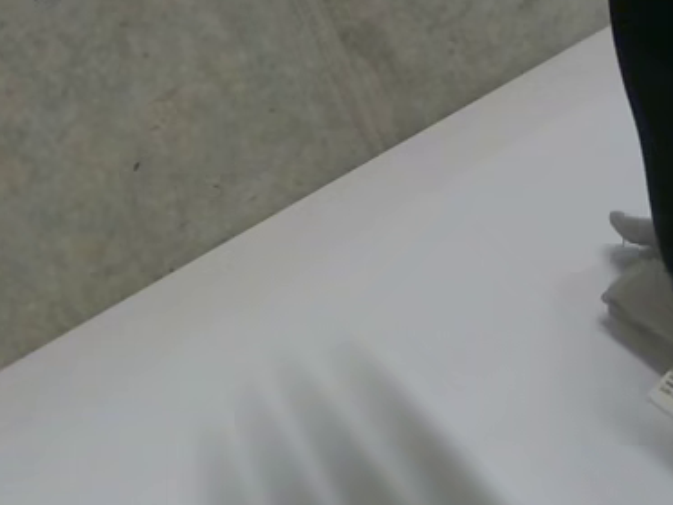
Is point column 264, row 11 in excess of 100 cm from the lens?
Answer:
No
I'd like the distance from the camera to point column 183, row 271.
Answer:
Looks like 63.9 cm.
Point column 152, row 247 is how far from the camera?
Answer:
Roughly 64.7 cm from the viewpoint.
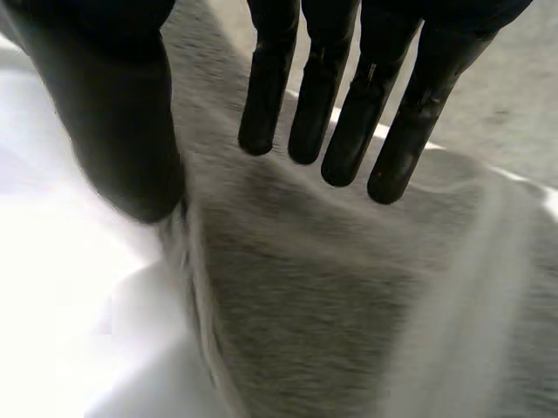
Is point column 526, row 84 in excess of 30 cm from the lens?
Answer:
Yes
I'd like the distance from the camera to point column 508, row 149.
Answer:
Looks like 52.4 cm.
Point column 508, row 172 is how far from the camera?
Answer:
Roughly 53.0 cm from the viewpoint.
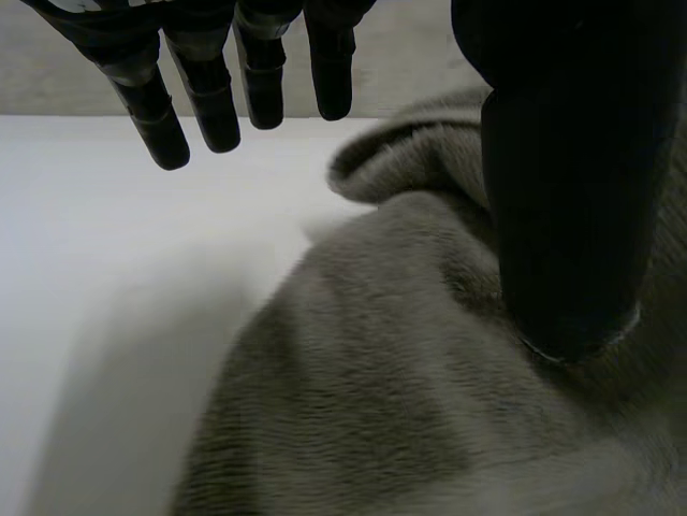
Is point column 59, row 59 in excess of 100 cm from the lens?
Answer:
No
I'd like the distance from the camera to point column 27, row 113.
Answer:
Looks like 59.6 cm.
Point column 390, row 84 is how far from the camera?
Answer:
Roughly 78.1 cm from the viewpoint.
